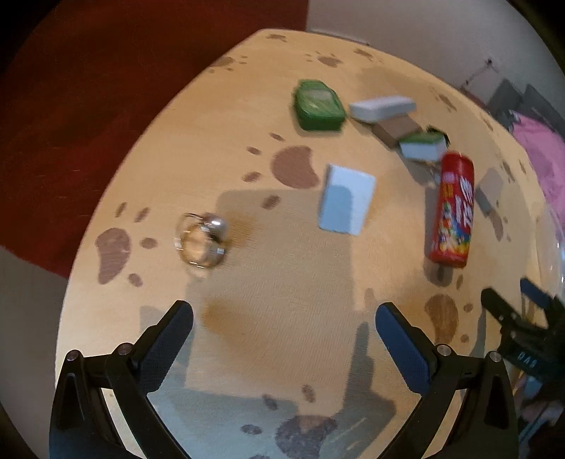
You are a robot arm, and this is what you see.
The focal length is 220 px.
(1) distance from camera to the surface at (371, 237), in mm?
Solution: Looks like 148 millimeters.
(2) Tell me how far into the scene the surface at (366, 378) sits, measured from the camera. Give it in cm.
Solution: It's 11.6 centimeters away.
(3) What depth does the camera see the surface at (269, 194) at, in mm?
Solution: I'd estimate 154 millimeters.
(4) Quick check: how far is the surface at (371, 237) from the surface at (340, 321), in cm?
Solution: Approximately 6.3 centimeters.
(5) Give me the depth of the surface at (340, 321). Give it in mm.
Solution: That's 129 millimeters.
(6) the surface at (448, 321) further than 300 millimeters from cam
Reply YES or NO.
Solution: NO
